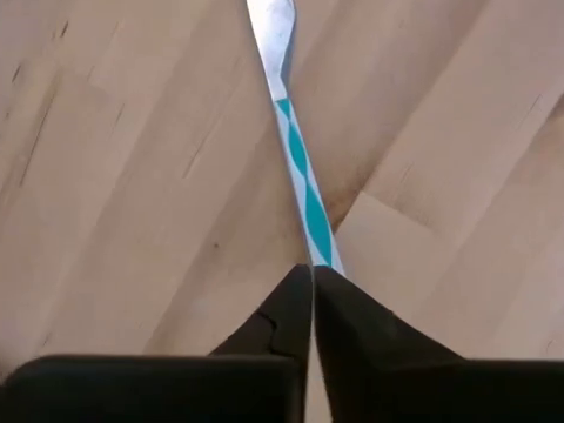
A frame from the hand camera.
How far is the handle at column 302, row 193 to the spot at pixel column 274, row 223?
-> 19 mm.
What's the distance to the handle at column 302, row 193 from the camera position?
(1) 248 mm (2) 151 mm
-> (2) 151 mm
Give the 3D distance separating the spot at pixel column 462, row 311 and the spot at pixel column 445, row 319.
-> 7 mm.
Can you tell how far the spot at pixel column 445, row 319 is from the camera?
(1) 157 mm (2) 262 mm (3) 726 mm (4) 436 mm
-> (1) 157 mm
Tell me the distance from the camera to the spot at pixel column 163, row 342.
(1) 96 mm (2) 171 mm (3) 54 mm
-> (2) 171 mm
